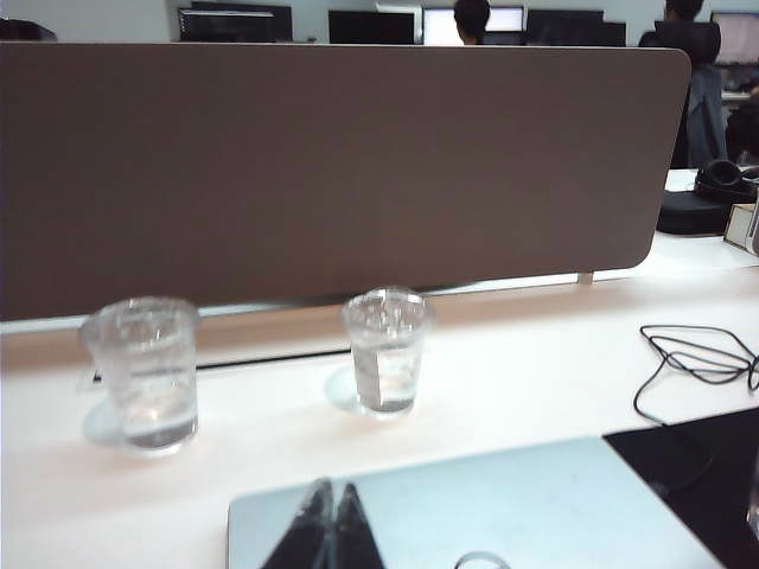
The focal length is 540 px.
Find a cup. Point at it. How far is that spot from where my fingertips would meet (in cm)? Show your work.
Where the fingertips would meet: pixel (337, 501), depth ≈ 9.5 cm
Cup: pixel (138, 340), depth ≈ 45.3 cm
Forward = object depth - fingertip depth = 45.3 - 9.5 = 35.8 cm
Right of the fingertips ≈ -20.1 cm
Down from the fingertips ≈ 0.8 cm
Distance = √(forward² + right² + down²) = √(35.8² + (-20.1)² + 0.8²) = 41.1 cm
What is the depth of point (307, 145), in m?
0.674
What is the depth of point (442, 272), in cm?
79.3
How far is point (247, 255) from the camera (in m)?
0.716
